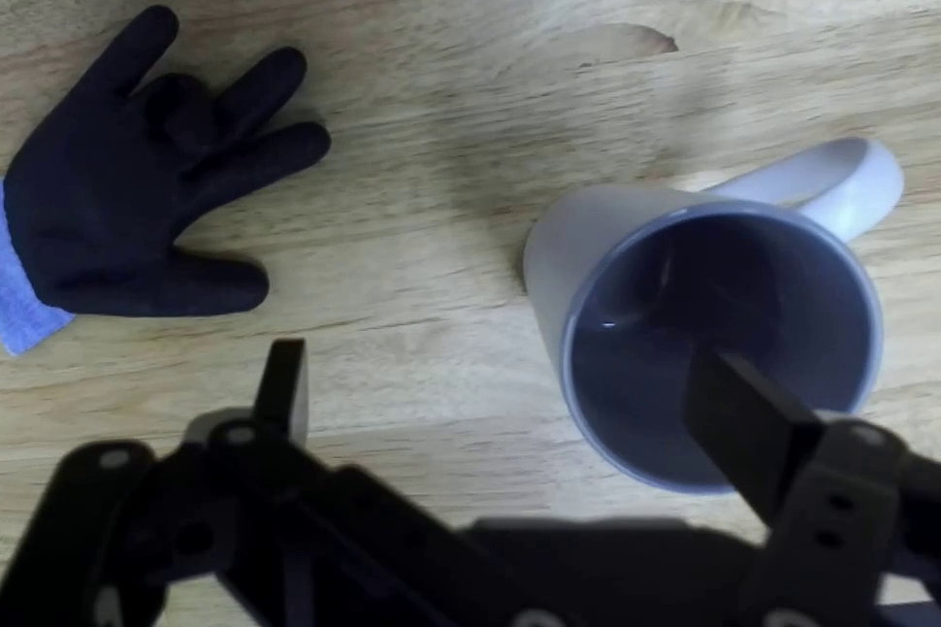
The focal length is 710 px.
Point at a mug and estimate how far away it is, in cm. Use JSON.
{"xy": [668, 269], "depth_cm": 30.5}
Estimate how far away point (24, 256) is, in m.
0.322
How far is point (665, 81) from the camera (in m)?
0.297
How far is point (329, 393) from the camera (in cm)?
34.1
